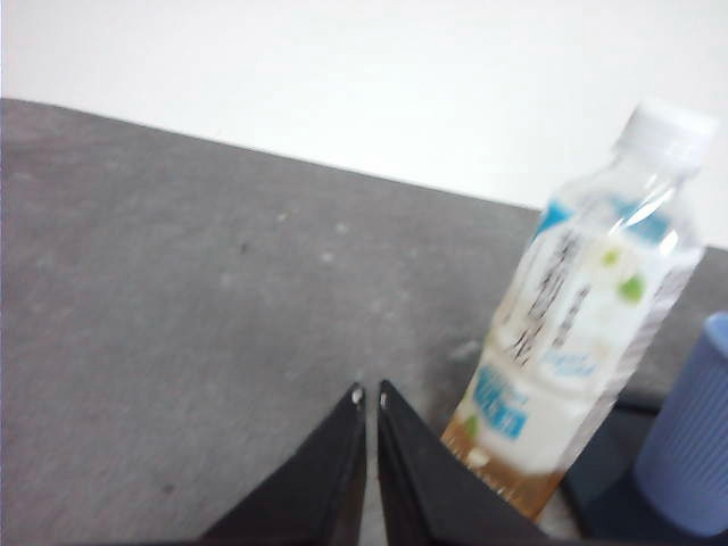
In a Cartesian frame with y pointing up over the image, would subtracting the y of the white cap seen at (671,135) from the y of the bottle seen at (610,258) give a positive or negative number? negative
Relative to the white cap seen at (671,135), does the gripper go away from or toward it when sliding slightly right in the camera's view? toward
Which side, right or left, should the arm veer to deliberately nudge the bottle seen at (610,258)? right
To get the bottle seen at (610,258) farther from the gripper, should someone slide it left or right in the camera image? right
